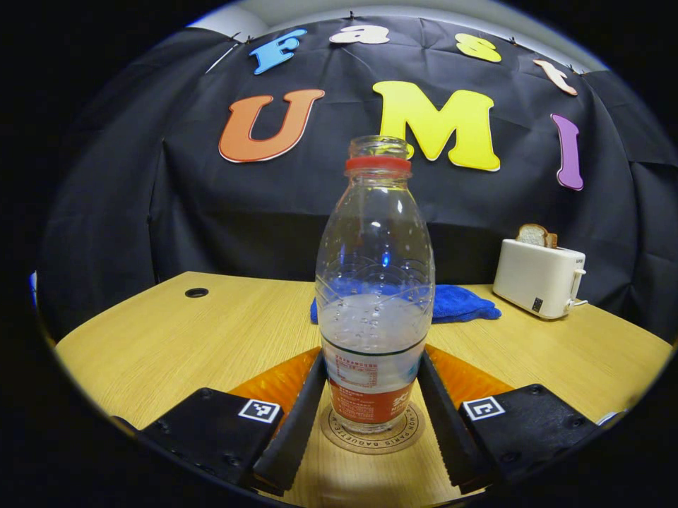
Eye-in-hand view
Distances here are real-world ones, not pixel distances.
range the spot at pixel (x=340, y=368) to the spot at pixel (x=410, y=319) - 4.9 centimetres
the spot at pixel (x=223, y=398) range from camera - 7.0 centimetres
Euclidean the spot at pixel (x=255, y=225)–the spot at pixel (x=337, y=339) - 47.4 centimetres
nearer to lens (the spot at pixel (x=209, y=154) / the spot at pixel (x=337, y=339)) - the spot at pixel (x=337, y=339)
the spot at pixel (x=519, y=317) distance from the spot at pixel (x=223, y=398) - 45.4 centimetres
extra camera distance the spot at pixel (x=519, y=317) compared to the spot at pixel (x=410, y=319) - 20.9 centimetres
far object the spot at pixel (x=340, y=368) vs the spot at pixel (x=255, y=225) - the spot at pixel (x=255, y=225)
